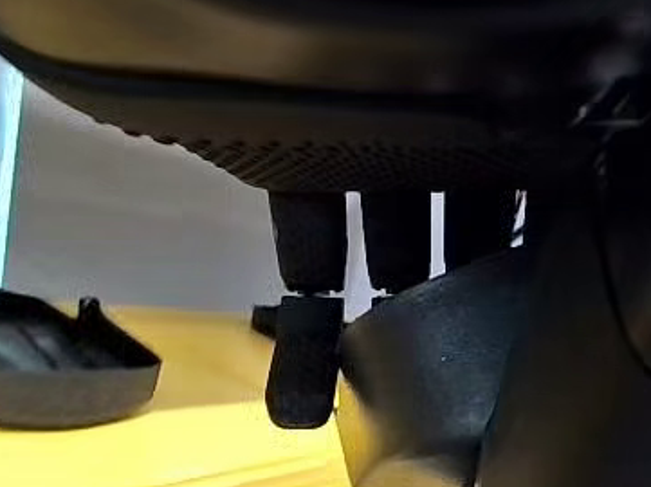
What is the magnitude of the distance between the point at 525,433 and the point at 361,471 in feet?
0.151

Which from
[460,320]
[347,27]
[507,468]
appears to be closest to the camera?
[347,27]

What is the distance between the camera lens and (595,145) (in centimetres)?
5.9

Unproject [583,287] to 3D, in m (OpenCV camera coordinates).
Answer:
(0.030, 0.005, 0.060)

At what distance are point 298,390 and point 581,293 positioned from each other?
85mm

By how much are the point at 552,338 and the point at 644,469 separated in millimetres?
19

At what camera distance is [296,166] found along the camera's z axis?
0.300 feet

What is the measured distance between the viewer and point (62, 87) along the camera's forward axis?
0.072m

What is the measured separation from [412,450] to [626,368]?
1.82 inches

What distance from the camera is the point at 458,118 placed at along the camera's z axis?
60mm

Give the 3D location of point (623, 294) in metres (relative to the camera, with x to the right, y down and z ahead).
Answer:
(0.032, 0.005, 0.055)

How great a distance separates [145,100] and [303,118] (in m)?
0.018

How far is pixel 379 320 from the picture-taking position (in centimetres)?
10.8

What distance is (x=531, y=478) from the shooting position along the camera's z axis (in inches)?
2.73

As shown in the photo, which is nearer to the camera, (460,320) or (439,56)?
(439,56)

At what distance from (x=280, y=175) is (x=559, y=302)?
0.053m

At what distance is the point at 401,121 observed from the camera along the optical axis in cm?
6.3

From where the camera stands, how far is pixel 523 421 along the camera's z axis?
7.1 cm

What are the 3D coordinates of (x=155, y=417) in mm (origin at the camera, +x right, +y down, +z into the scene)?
(-115, 122, 399)

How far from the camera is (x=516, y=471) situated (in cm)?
7.3

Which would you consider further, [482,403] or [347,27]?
[482,403]

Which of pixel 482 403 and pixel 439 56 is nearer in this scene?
pixel 439 56

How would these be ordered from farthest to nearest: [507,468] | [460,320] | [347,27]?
[460,320] → [507,468] → [347,27]
